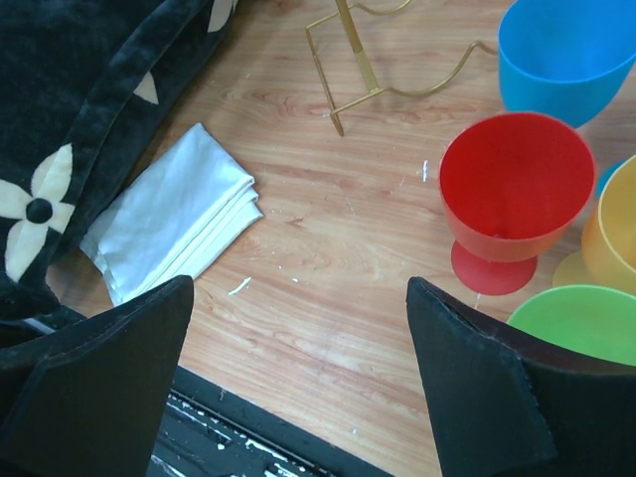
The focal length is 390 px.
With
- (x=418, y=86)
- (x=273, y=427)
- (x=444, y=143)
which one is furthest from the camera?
(x=418, y=86)

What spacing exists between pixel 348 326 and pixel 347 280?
48 millimetres

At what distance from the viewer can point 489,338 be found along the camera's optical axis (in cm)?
8.6

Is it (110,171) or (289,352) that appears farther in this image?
(110,171)

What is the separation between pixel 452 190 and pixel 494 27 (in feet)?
1.031

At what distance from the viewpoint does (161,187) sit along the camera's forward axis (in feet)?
1.797

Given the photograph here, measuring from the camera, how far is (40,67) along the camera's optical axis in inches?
17.22

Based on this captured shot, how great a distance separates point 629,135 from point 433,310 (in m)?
0.373

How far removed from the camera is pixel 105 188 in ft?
1.705

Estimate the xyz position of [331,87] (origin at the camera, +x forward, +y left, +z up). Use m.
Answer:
(0.513, -0.022, 0.197)

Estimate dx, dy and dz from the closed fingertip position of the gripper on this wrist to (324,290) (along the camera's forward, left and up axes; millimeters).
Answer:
(268, -17, -39)

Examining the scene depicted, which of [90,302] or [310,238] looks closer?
[310,238]

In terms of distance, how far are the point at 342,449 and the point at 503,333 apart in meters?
0.324

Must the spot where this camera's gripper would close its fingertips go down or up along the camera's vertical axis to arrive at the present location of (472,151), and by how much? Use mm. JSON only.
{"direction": "up", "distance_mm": 75}

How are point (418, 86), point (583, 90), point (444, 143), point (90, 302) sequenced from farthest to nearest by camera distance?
point (90, 302), point (418, 86), point (444, 143), point (583, 90)

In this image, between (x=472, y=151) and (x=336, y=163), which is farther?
(x=336, y=163)

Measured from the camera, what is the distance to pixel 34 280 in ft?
1.454

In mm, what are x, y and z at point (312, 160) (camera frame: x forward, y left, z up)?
(483, 3, 94)

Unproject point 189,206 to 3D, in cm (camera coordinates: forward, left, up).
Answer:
(51.1, 16.7, 3.9)

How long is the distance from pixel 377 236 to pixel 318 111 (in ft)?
0.645

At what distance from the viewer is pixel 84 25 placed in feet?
1.479

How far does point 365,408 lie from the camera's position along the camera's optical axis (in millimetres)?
362

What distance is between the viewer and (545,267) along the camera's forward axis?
13.66 inches

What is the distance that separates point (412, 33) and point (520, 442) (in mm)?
527

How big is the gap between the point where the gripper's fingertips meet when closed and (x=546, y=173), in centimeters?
20.3

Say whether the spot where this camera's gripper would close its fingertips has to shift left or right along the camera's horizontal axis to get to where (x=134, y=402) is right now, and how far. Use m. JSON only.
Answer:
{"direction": "left", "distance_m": 0.042}

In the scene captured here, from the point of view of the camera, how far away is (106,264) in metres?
0.514
